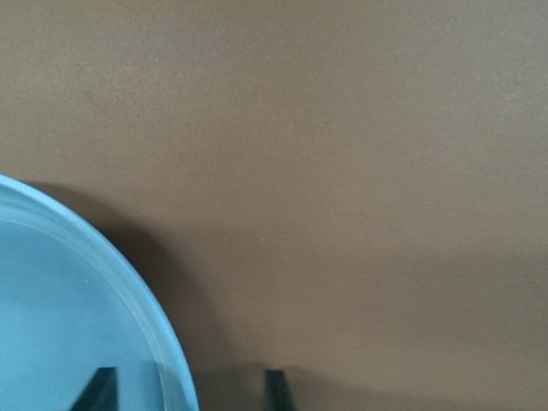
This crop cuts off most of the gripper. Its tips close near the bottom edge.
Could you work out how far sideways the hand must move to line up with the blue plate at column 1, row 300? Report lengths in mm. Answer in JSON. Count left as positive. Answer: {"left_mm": 82}
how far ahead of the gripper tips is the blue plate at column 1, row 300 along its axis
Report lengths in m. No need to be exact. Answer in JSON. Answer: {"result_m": 0.02}
